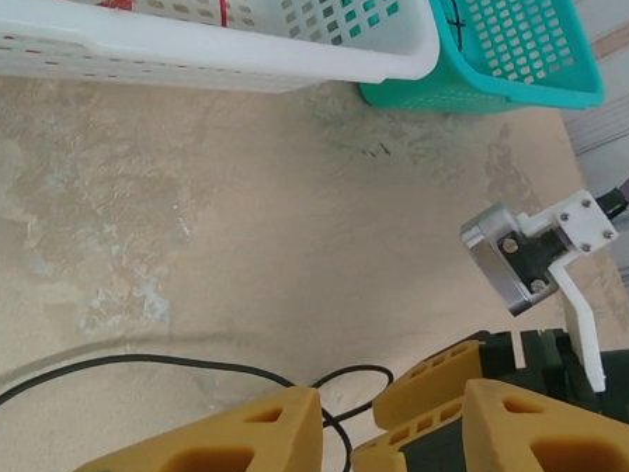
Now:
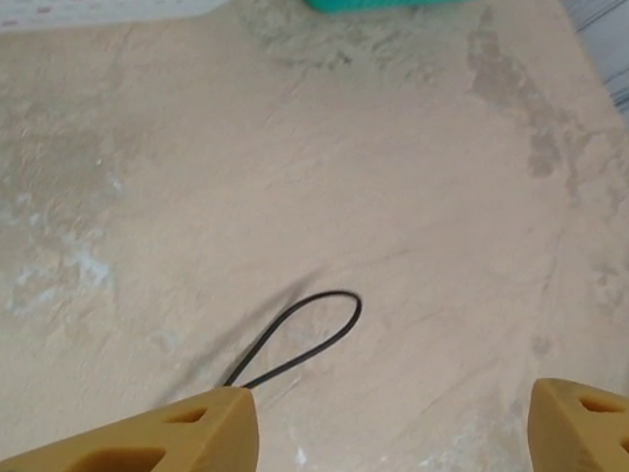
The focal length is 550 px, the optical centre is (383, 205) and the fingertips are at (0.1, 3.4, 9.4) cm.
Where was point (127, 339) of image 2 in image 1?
[173, 373]
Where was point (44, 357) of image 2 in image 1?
[102, 378]
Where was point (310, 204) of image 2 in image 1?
[341, 276]
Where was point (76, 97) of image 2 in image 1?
[166, 146]
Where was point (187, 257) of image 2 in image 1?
[233, 306]
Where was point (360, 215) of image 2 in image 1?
[380, 293]
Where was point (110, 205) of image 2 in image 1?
[178, 248]
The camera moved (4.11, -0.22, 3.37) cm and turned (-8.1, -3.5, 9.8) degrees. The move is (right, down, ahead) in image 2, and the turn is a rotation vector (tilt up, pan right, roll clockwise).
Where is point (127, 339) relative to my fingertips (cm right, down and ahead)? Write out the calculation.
Same point in image 1: (173, 373)
Lens distortion: small
Without the rotation = (173, 373) rotated by (8.1, 3.5, -9.8) degrees = (240, 317)
Shift in x = 240 − 127 = 113 px
Pixels from centre = 240 − 383 = -143 px
Depth = (focal length × move right − pixels from centre × move ahead) / shift = (550 × 4.11 − (-143) × 3.37) / 113 = (2260.5 − (-481.91)) / 113 = 2742.41 / 113 = 24.3 cm
Right of the camera = (x − centre x) × depth / focal length = (127 − 383) × 24.3 / 550 = -11.3 cm
Down from the camera = (y − centre y) × depth / focal length = (339 − 205) × 24.3 / 550 = 5.9 cm
Offset = (right, down, depth) − fingertips = (-11.3, 5.9, 24.3) − (0.1, 3.4, 9.4) = (-11.4, 2.5, 14.9) cm
If I closed now, would that point be between the fingertips? no
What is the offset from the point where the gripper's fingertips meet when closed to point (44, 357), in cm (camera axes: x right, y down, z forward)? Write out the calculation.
Same point in image 1: (102, 378)
Lens distortion: small
Without the rotation = (102, 378) rotated by (8.1, 3.5, -9.8) degrees = (177, 332)
Shift in x = 177 − 44 = 133 px
Pixels from centre = 177 − 383 = -206 px
Depth = (focal length × move right − pixels from centre × move ahead) / shift = (550 × 4.11 − (-206) × 3.37) / 133 = (2260.5 − (-694.22)) / 133 = 2954.72 / 133 = 22.2 cm
Right of the camera ≈ -13.9 cm
Down from the camera ≈ 6.2 cm
Offset = (right, down, depth) − fingertips = (-13.9, 6.2, 22.2) − (0.1, 3.4, 9.4) = (-14.0, 2.8, 12.8) cm
If I closed now, would that point be between the fingertips? no
